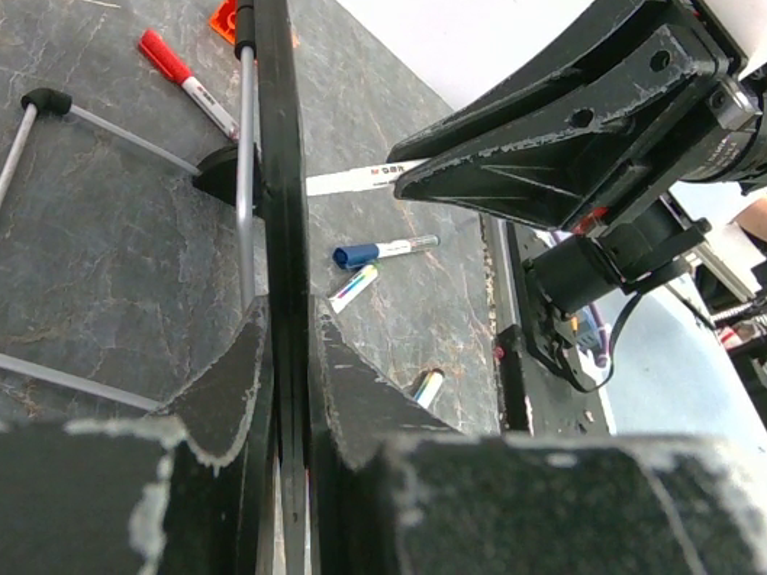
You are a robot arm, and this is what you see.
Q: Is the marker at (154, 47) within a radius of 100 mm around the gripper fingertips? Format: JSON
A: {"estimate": false}
